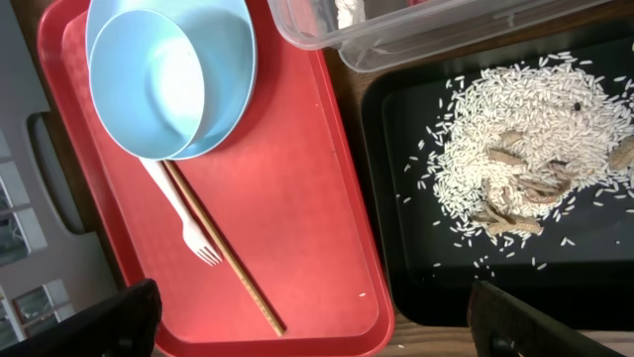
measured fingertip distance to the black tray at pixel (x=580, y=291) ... 24.2 centimetres
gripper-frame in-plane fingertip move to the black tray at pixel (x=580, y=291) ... 19.3 centimetres right and 10.0 centimetres down
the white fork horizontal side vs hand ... Left
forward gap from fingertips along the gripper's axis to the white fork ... 20.1 centimetres
